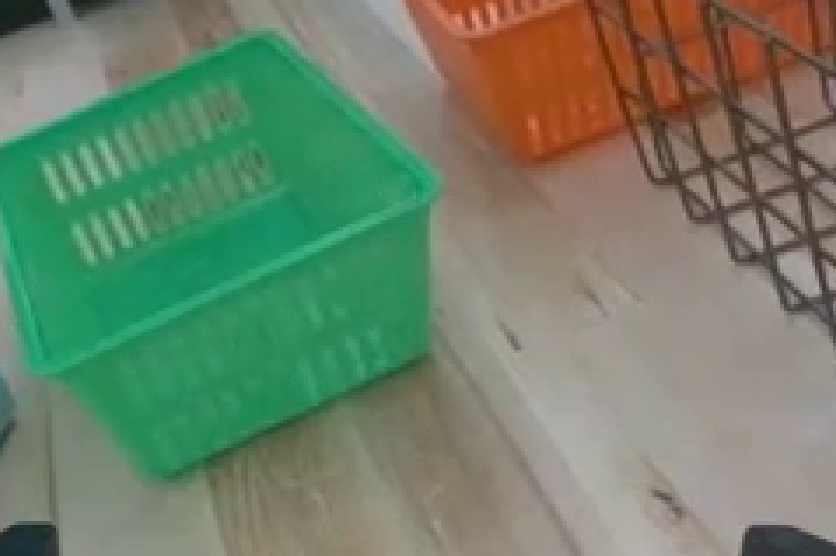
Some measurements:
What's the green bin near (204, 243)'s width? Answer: 0.113 metres.
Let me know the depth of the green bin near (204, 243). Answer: 0.412 metres.
